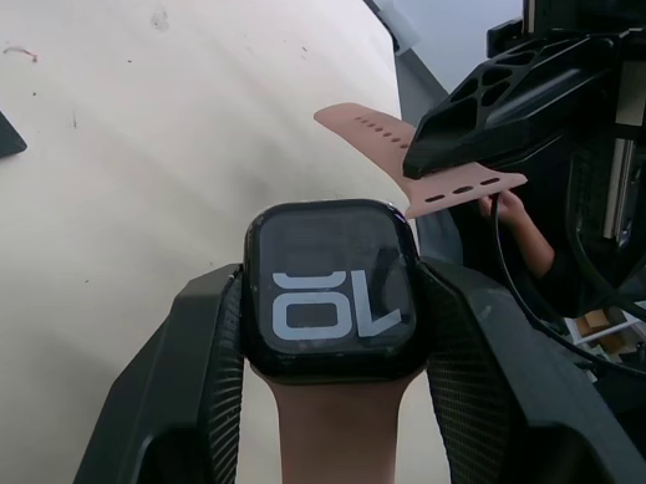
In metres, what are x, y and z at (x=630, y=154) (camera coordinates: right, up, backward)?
(0.094, 0.027, -0.154)

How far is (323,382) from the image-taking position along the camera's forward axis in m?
0.084

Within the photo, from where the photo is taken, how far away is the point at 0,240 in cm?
11.3

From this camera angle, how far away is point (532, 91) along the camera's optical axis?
4.94 inches

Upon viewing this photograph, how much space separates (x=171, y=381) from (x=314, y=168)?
0.205 metres

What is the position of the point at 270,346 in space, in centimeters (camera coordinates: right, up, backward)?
(-0.9, -1.8, -8.2)

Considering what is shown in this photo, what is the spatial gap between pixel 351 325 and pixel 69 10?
165 mm

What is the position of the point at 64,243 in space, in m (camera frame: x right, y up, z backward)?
(-0.069, 0.000, -0.125)

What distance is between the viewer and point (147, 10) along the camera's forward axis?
210mm

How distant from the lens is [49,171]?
0.132 metres

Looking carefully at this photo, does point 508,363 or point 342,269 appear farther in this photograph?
point 342,269

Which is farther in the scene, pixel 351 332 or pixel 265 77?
pixel 265 77

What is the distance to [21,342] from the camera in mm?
105

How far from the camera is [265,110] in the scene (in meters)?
0.249

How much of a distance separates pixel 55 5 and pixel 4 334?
12.6 centimetres

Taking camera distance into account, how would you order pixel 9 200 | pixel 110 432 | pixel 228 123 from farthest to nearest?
pixel 228 123, pixel 9 200, pixel 110 432

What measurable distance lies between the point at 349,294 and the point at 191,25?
0.648ft

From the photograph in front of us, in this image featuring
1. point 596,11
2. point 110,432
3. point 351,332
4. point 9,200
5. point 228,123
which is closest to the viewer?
point 110,432

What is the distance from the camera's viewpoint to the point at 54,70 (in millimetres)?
151

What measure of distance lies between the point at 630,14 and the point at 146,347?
0.161 metres

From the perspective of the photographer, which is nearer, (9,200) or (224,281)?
(224,281)

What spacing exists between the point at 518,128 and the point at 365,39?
0.408 meters

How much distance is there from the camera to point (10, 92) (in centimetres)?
13.5
